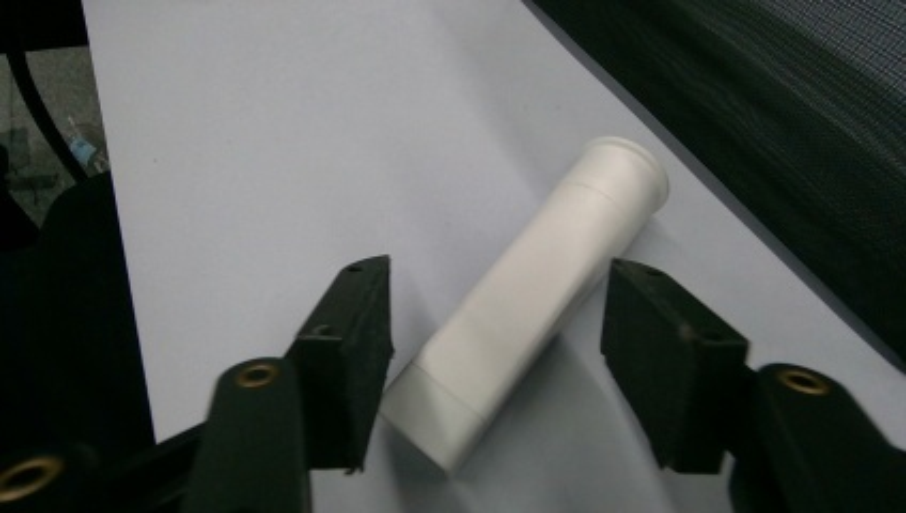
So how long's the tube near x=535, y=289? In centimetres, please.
8.8 cm.

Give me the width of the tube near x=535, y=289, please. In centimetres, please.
1.9 cm.

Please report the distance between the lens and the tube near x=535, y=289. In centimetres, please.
10.3 cm.

